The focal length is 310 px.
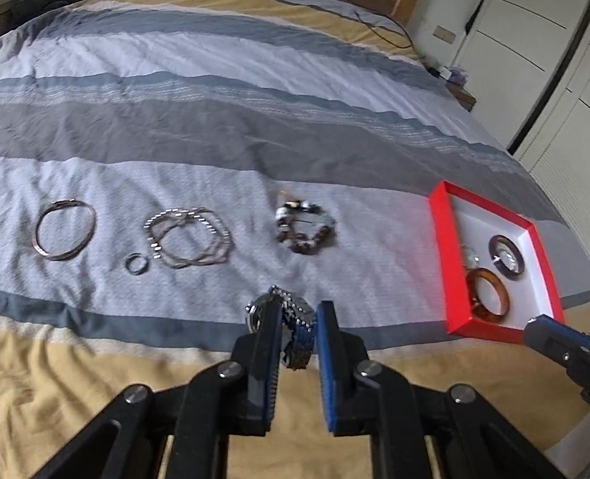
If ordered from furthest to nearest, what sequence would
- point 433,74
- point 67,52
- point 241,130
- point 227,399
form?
point 433,74
point 67,52
point 241,130
point 227,399

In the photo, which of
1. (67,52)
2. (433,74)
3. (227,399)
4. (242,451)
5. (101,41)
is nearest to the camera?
(227,399)

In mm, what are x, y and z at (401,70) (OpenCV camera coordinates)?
(393, -621, 961)

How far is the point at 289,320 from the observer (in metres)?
0.12

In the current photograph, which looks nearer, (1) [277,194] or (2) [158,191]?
(2) [158,191]

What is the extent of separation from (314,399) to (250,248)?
5.67 inches

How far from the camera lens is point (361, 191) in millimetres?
376

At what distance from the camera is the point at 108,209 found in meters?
0.26

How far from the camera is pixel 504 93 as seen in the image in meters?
1.29

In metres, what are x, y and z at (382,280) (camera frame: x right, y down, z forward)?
(0.087, 0.041, 0.297)

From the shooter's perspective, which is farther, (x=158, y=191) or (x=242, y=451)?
(x=158, y=191)

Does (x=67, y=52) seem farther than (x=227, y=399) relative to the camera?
Yes

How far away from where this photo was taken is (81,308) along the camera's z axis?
0.20m

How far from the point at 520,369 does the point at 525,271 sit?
0.585ft

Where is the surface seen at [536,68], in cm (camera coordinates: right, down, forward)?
(125.4, -87.6, 103.9)

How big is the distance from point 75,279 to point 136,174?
5.34 inches

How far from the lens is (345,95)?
0.58 metres

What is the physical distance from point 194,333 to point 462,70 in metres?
2.16

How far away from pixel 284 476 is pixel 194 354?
0.11 meters

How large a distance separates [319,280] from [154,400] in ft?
0.73

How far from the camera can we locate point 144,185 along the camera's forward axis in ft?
0.95

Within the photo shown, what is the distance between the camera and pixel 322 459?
0.572ft

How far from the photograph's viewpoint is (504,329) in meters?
0.26
